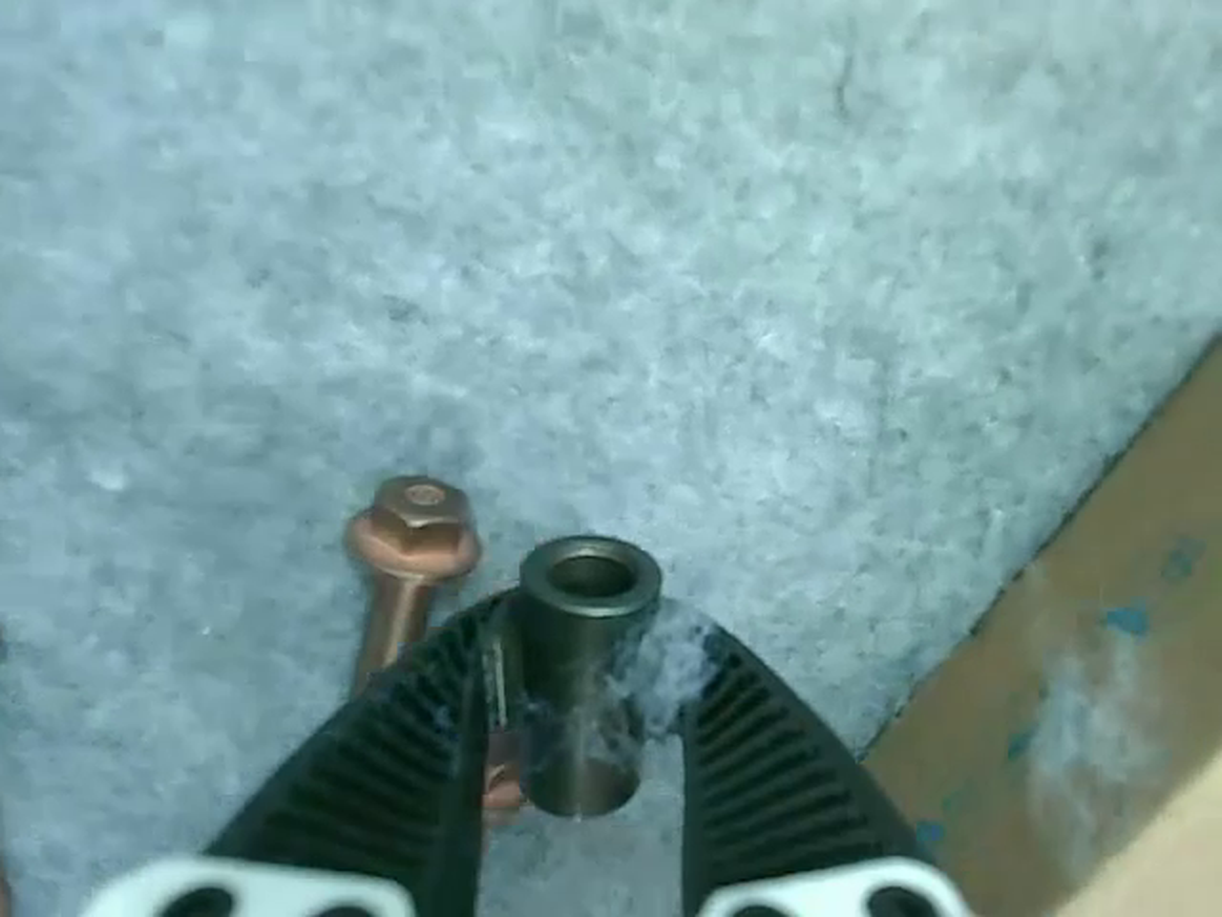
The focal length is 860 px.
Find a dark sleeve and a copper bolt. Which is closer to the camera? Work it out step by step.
Dark sleeve: at (579, 667), depth ≈ 10.6 cm
Copper bolt: at (407, 554), depth ≈ 12.6 cm
Compare the depths: 10.6 < 12.6
Closer: dark sleeve
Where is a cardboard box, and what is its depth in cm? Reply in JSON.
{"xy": [1116, 633], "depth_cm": 11.8}
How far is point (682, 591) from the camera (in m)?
0.14
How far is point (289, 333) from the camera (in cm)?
13.2
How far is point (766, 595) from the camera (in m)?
0.14
